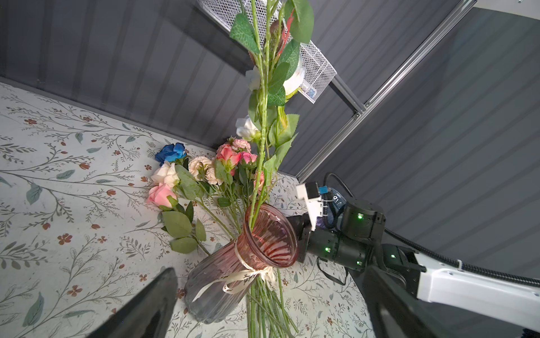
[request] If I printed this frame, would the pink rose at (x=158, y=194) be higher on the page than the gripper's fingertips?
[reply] yes
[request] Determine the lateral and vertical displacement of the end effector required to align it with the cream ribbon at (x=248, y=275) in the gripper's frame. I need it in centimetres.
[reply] left 2.9 centimetres, down 16.1 centimetres
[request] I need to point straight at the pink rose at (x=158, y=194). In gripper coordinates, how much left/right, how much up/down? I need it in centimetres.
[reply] left 23.2 centimetres, down 13.5 centimetres
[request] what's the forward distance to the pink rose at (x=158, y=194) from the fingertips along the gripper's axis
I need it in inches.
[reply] 10.9 inches
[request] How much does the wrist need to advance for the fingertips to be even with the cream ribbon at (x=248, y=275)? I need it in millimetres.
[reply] 118 millimetres
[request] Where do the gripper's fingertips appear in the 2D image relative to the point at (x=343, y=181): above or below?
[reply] below
